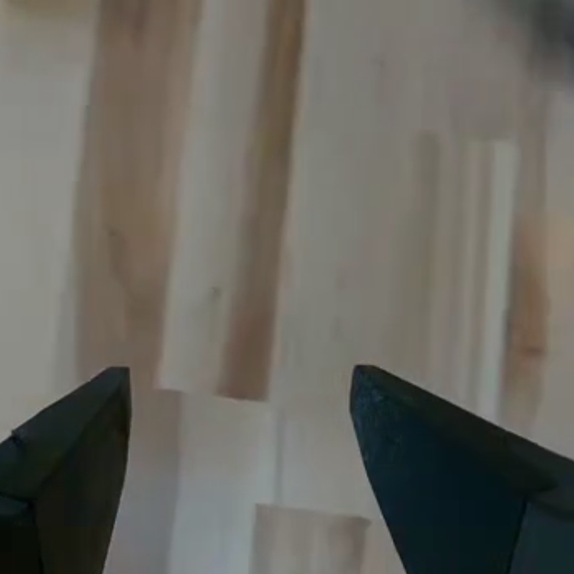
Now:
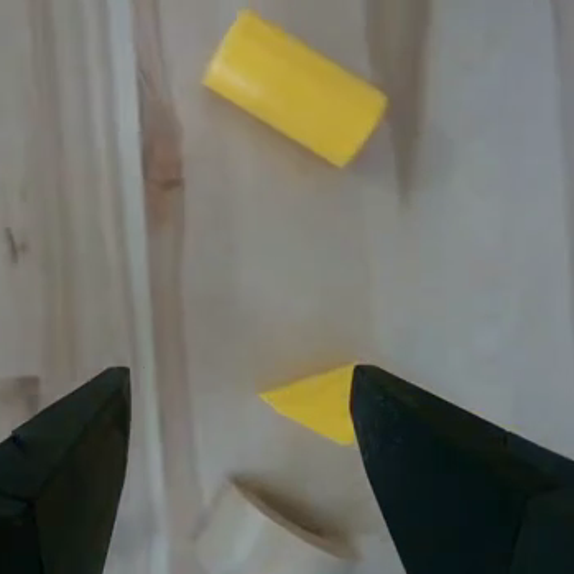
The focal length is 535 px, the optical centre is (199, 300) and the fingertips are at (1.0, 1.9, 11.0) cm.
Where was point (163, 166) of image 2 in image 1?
[526, 333]
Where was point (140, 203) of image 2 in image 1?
[497, 367]
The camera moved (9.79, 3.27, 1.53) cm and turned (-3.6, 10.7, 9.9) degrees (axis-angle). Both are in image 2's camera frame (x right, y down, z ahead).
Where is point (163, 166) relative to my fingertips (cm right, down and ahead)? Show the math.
Same point in image 1: (526, 333)
Lens distortion: small
With the camera's turn undone = (526, 333) rotated by (3.6, -10.7, -9.9) degrees = (400, 254)
Shift in x = 400 − 163 = 237 px
Pixels from centre = 400 − 199 = 201 px
Depth = (focal length × move right − pixels from centre × move ahead) / shift = (535 × 9.79 − 201 × 1.53) / 237 = (5237.65 − 307.53) / 237 = 4930.12 / 237 = 20.8 cm
Right of the camera = (x − centre x) × depth / focal length = (163 − 199) × 20.8 / 535 = -1.4 cm
Down from the camera = (y − centre y) × depth / focal length = (166 − 300) × 20.8 / 535 = -5.2 cm
Offset = (right, down, depth) − fingertips = (-1.4, -5.2, 20.8) − (1.0, 1.9, 11.0) = (-2.4, -7.1, 9.8) cm
Between the fingers? no
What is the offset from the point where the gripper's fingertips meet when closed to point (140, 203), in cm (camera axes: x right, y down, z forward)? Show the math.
Same point in image 1: (497, 367)
Lens distortion: small
With the camera's turn undone = (497, 367) rotated by (3.6, -10.7, -9.9) degrees = (380, 290)
Shift in x = 380 − 140 = 240 px
Pixels from centre = 380 − 199 = 181 px
Depth = (focal length × move right − pixels from centre × move ahead) / shift = (535 × 9.79 − 181 × 1.53) / 240 = (5237.65 − 276.93) / 240 = 4960.72 / 240 = 20.7 cm
Right of the camera = (x − centre x) × depth / focal length = (140 − 199) × 20.7 / 535 = -2.3 cm
Down from the camera = (y − centre y) × depth / focal length = (203 − 300) × 20.7 / 535 = -3.8 cm
Offset = (right, down, depth) − fingertips = (-2.3, -3.8, 20.7) − (1.0, 1.9, 11.0) = (-3.3, -5.7, 9.7) cm
Between the fingers? no
